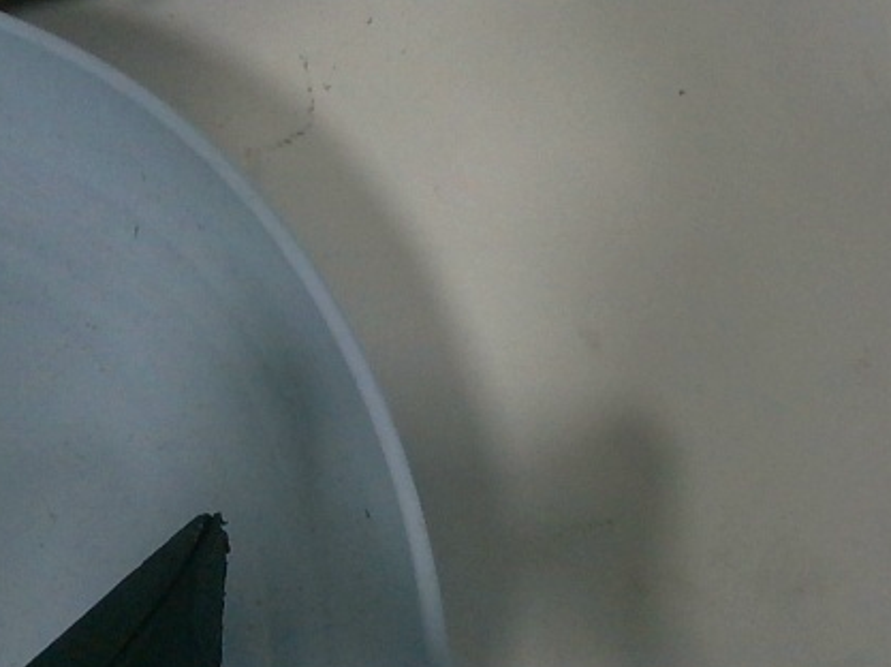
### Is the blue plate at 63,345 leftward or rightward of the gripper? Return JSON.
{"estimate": "left"}

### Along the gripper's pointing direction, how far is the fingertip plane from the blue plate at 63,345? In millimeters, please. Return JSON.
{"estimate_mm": 40}

